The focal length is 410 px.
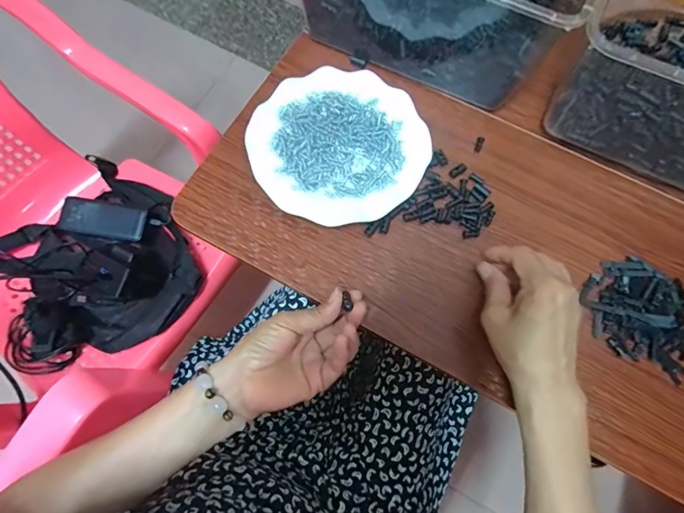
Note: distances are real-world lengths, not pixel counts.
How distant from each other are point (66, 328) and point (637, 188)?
0.728 metres

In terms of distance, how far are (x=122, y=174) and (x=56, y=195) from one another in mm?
99

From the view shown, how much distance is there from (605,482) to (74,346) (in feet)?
3.167

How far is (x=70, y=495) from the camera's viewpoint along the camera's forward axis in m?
0.308

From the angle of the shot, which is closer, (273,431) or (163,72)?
(273,431)

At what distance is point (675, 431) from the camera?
0.370m

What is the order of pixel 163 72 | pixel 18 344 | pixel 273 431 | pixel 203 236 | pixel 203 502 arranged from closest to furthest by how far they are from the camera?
1. pixel 203 502
2. pixel 203 236
3. pixel 273 431
4. pixel 18 344
5. pixel 163 72

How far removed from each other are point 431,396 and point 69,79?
41.11 inches

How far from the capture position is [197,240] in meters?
0.646

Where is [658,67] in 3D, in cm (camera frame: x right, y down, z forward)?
(24.5, -14.6, 31.4)

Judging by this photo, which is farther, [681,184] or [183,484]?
[681,184]

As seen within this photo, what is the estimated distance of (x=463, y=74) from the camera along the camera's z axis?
44.7 cm

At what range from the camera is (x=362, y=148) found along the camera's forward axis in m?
0.442

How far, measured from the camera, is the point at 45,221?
2.059ft

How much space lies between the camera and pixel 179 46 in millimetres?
1046

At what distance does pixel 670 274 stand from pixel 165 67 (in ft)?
3.725

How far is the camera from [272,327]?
333 mm

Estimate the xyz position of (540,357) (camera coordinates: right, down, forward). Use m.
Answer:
(0.153, 0.078, 0.313)

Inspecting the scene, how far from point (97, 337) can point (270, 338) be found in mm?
384

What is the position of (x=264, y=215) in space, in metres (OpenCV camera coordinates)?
(-0.082, -0.043, 0.428)

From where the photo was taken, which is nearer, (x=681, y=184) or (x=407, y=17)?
(x=681, y=184)

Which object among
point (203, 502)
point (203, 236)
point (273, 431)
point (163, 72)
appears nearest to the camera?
point (203, 502)

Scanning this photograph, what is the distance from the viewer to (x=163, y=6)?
1.131 m
